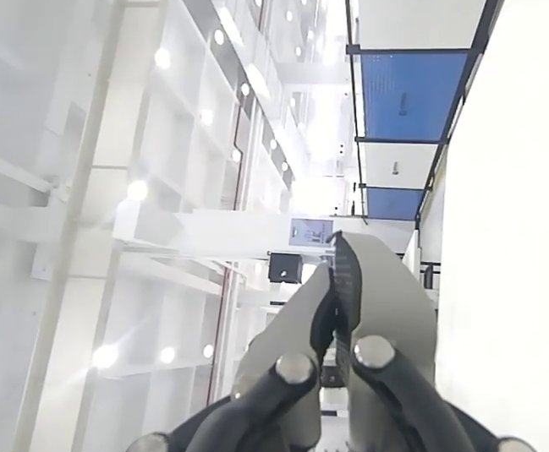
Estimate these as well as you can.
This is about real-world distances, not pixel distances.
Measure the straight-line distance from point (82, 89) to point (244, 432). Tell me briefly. approx 4.59 m
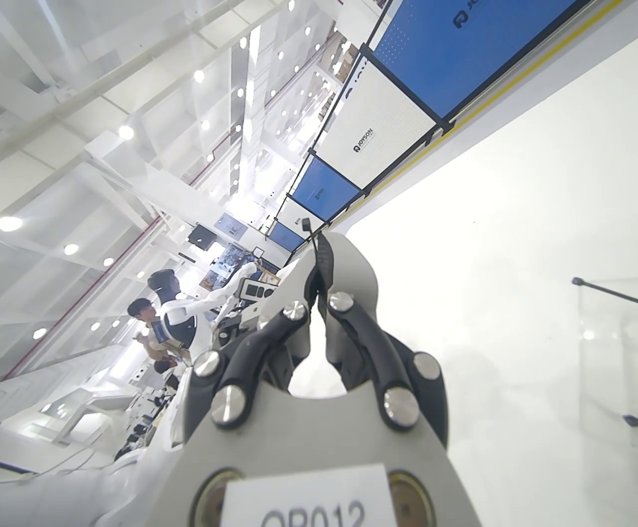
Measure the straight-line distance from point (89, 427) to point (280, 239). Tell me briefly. approx 4.35 m
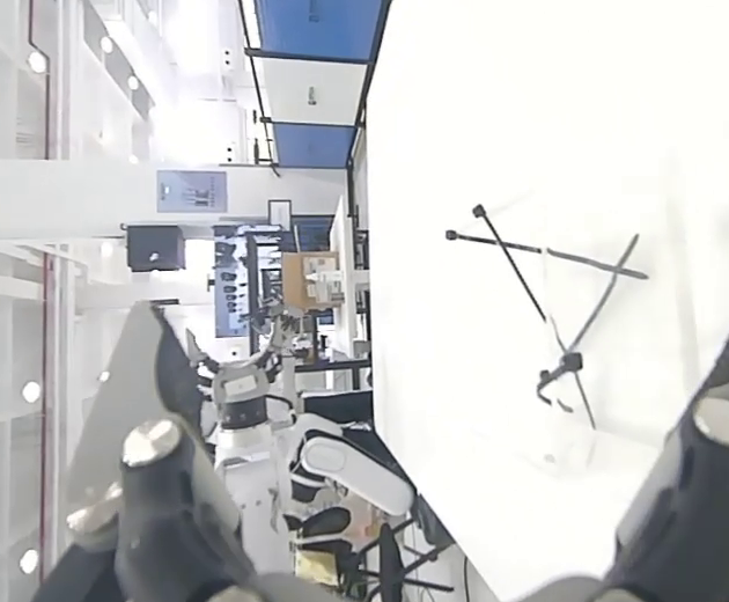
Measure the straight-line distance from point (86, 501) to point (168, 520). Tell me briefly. approx 0.02 m
